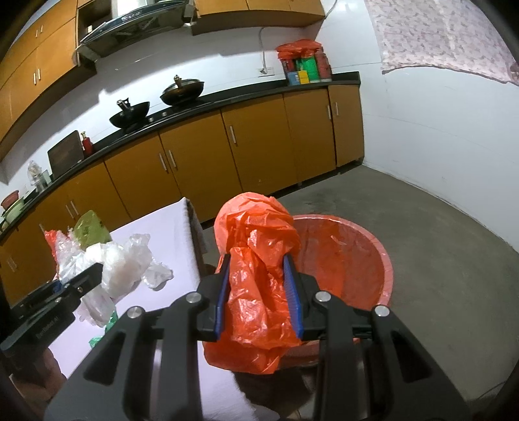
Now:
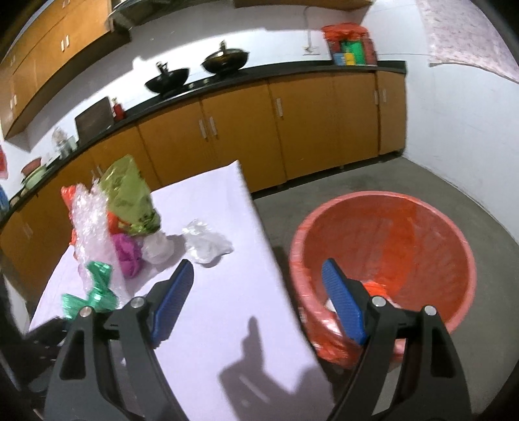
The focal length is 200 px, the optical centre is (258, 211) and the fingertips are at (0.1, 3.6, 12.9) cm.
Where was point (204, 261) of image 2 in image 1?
[153, 286]
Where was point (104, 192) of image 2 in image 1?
[77, 238]
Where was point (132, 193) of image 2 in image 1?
[96, 238]
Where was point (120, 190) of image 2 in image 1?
[88, 236]
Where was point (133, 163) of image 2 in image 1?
[95, 216]
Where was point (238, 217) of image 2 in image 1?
[178, 250]
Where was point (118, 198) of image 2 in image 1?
[87, 243]
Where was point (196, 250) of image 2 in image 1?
[146, 278]
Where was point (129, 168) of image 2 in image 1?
[93, 220]
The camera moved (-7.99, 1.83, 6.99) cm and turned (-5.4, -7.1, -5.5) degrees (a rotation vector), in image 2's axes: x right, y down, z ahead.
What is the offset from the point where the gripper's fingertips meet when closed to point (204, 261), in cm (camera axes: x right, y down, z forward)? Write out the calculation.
Match in image 1: (153, 286)
Lens distortion: too large to triangulate
Depth ≈ 24.1 cm
Right of the camera ≈ -6.8 cm
Down from the camera ≈ 6.4 cm
Offset = (right, down, depth) - fingertips = (-6.8, 6.4, 24.1) - (0.1, 3.6, 12.9) = (-6.9, 2.8, 11.2) cm
Between the fingers? no
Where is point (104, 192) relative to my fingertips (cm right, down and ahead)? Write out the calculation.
Match in image 1: (77, 238)
Lens distortion: too large to triangulate
Depth ≈ 18.5 cm
Right of the camera ≈ -18.3 cm
Down from the camera ≈ -2.3 cm
Offset = (right, down, depth) - fingertips = (-18.3, -2.3, 18.5) - (0.1, 3.6, 12.9) = (-18.4, -5.9, 5.6) cm
Between the fingers? no
